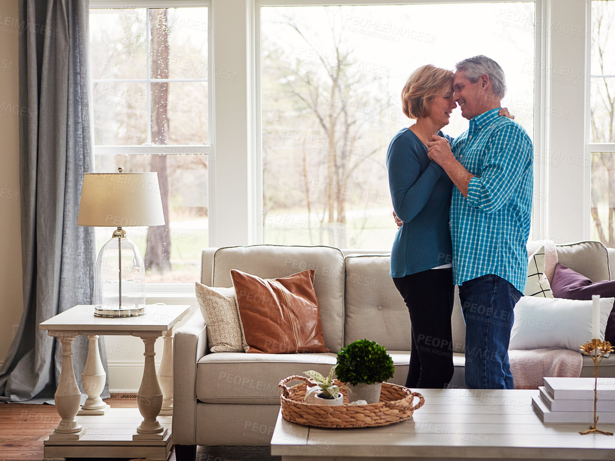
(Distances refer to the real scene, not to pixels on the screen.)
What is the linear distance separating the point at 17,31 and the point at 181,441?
2.62 meters

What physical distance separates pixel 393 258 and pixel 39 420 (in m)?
2.20

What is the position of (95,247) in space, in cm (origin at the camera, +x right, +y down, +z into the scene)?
(-126, 10, 339)

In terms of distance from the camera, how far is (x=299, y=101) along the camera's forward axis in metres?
3.60

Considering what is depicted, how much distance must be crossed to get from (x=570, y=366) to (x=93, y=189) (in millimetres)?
2219

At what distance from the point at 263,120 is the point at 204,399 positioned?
6.15 feet

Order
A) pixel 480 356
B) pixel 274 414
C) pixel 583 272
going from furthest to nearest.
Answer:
pixel 583 272, pixel 274 414, pixel 480 356

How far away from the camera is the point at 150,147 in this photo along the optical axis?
358 cm

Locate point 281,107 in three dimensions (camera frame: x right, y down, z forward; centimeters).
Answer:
(-16, -78, 362)

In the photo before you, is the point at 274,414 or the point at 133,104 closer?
the point at 274,414

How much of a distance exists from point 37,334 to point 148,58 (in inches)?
70.8

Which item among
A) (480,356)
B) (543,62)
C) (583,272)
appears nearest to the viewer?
(480,356)

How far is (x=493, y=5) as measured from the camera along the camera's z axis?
138 inches

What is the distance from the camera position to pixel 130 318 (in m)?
2.60

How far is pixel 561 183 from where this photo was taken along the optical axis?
11.2ft

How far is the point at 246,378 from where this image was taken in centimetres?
242

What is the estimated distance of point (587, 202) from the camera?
3477mm

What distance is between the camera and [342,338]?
9.38ft

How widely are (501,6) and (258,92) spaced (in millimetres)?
1588

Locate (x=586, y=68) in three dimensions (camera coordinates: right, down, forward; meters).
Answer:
(1.68, -0.97, 3.43)

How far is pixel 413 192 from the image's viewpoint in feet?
6.36

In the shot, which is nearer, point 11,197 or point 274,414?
point 274,414

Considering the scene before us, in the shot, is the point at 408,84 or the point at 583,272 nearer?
the point at 408,84
